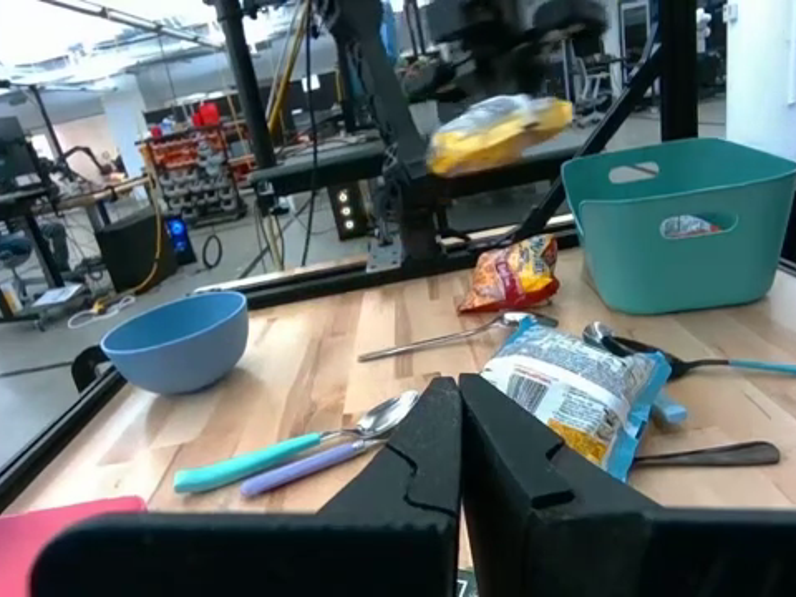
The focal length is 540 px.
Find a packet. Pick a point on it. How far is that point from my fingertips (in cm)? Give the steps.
Where the fingertips would meet: at (454, 397), depth ≈ 11.0 cm
Packet: at (586, 390), depth ≈ 32.5 cm
Forward = object depth − fingertip depth = 32.5 − 11.0 = 21.5 cm
Right of the fingertips ≈ 10.0 cm
Down from the fingertips ≈ 3.4 cm
Distance = √(forward² + right² + down²) = √(21.5² + 10.0² + 3.4²) = 24.0 cm
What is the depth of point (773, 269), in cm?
48.2
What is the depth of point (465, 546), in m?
0.282
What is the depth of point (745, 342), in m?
0.436
